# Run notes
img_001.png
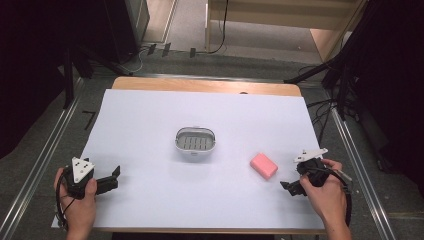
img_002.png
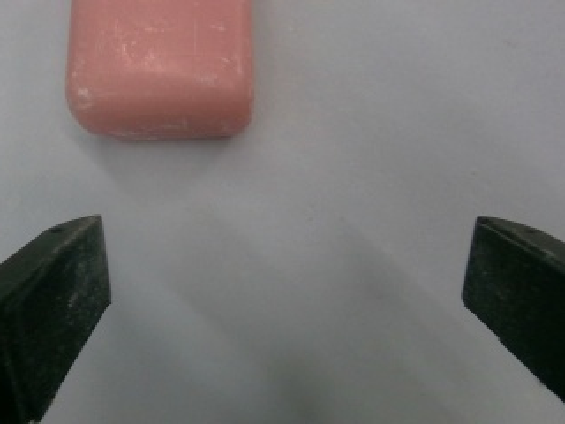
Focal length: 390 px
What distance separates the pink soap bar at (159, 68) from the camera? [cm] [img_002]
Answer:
10 cm.
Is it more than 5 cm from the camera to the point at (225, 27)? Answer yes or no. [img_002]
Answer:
Yes.
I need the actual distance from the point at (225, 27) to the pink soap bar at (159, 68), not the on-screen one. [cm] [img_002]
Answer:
2 cm.
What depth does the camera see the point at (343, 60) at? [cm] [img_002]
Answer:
14 cm.
